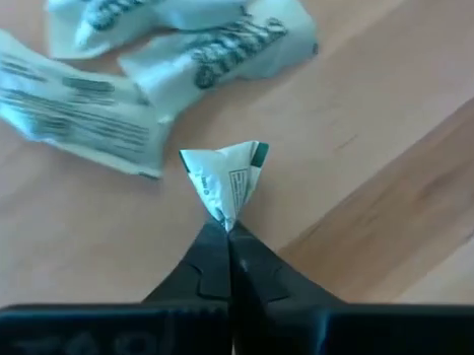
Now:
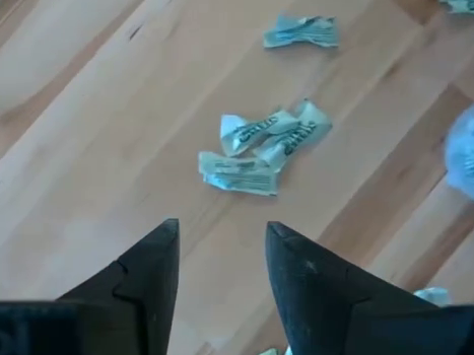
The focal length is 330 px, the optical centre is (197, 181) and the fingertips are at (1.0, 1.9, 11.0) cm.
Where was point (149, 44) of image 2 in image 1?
out of view
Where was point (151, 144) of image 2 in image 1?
out of view
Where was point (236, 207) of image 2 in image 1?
[54, 187]
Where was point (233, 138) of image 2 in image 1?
[80, 16]
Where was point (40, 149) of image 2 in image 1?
out of view
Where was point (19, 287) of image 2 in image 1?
out of view
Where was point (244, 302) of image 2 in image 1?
out of view
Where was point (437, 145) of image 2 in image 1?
out of view
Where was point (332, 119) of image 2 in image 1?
[323, 33]
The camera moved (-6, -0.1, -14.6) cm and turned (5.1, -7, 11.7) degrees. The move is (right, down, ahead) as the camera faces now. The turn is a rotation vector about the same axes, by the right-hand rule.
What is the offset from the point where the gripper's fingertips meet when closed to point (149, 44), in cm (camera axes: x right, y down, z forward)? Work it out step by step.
In image 1: out of view, so can't triangulate
Estimated depth ~ 25.5 cm
Right of the camera = (x - centre x) * depth / focal length = (149 - 197) * 25.5 / 330 = -3.7 cm
Down from the camera = (y - centre y) * depth / focal length = (44 - 181) * 25.5 / 330 = -10.6 cm
Offset = (right, down, depth) - fingertips = (-3.7, -10.6, 25.5) - (1.0, 1.9, 11.0) = (-4.7, -12.5, 14.5) cm
If I closed now, would that point be between the fingertips? no
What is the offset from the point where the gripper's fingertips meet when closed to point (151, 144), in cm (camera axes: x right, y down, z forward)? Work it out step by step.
In image 1: out of view, so can't triangulate
Estimated depth ~ 25.4 cm
Right of the camera = (x - centre x) * depth / focal length = (151 - 197) * 25.4 / 330 = -3.5 cm
Down from the camera = (y - centre y) * depth / focal length = (144 - 181) * 25.4 / 330 = -2.8 cm
Offset = (right, down, depth) - fingertips = (-3.5, -2.8, 25.4) - (1.0, 1.9, 11.0) = (-4.5, -4.7, 14.4) cm
If I closed now, would that point be between the fingertips? no
